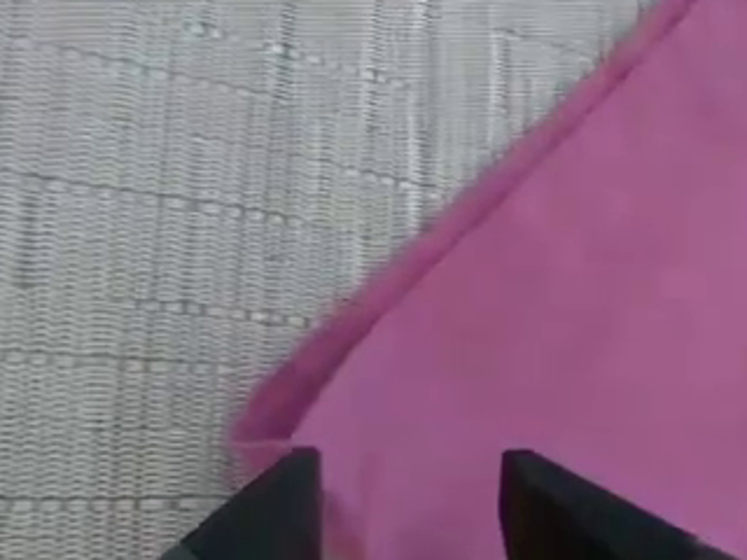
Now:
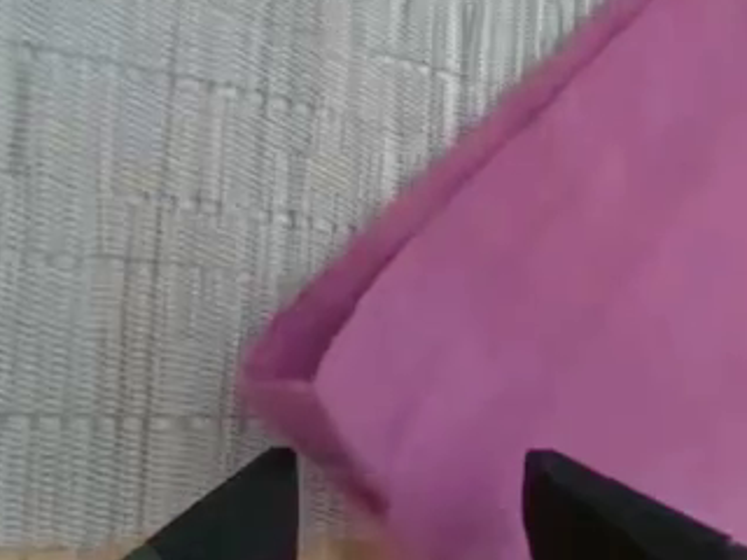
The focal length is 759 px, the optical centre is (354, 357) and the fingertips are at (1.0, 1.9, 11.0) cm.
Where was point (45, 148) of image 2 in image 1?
[49, 262]
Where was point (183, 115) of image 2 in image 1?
[170, 229]
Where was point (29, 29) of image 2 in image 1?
[36, 162]
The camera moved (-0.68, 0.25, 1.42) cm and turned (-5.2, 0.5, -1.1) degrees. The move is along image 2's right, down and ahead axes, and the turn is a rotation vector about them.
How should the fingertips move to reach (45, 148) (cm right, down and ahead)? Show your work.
Same point in image 1: (49, 262)
Lens distortion: small
Corrected for the turn = (49, 262) rotated by (5.2, -0.5, 1.1) degrees = (39, 184)
Parallax in y = 184 - 148 = 36 px
Pixels from centre = 184 - 357 = -173 px
Depth = (focal length * move down - pixels from centre * move ahead) / parallax = (759 * 0.25 - (-173) * 1.42) / 36 = (189.75 - (-245.66)) / 36 = 435.41 / 36 = 12.1 cm
Right of the camera = (x - centre x) * depth / focal length = (45 - 354) * 12.1 / 759 = -4.9 cm
Down from the camera = (y - centre y) * depth / focal length = (148 - 357) * 12.1 / 759 = -3.3 cm
From the fingertips = (right, down, depth) - fingertips = (-4.9, -3.3, 12.1) - (1.0, 1.9, 11.0) = (-5.9, -5.2, 1.1) cm
Between the fingers? no
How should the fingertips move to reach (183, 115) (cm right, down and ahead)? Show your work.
Same point in image 1: (170, 229)
Lens distortion: small
Corrected for the turn = (170, 229) rotated by (5.2, -0.5, 1.1) degrees = (162, 153)
Parallax in y = 153 - 115 = 38 px
Pixels from centre = 153 - 357 = -204 px
Depth = (focal length * move down - pixels from centre * move ahead) / parallax = (759 * 0.25 - (-204) * 1.42) / 38 = (189.75 - (-289.68)) / 38 = 479.43 / 38 = 12.6 cm
Right of the camera = (x - centre x) * depth / focal length = (183 - 354) * 12.6 / 759 = -2.8 cm
Down from the camera = (y - centre y) * depth / focal length = (115 - 357) * 12.6 / 759 = -4.0 cm
From the fingertips = (right, down, depth) - fingertips = (-2.8, -4.0, 12.6) - (1.0, 1.9, 11.0) = (-3.8, -5.9, 1.6) cm
Between the fingers? no
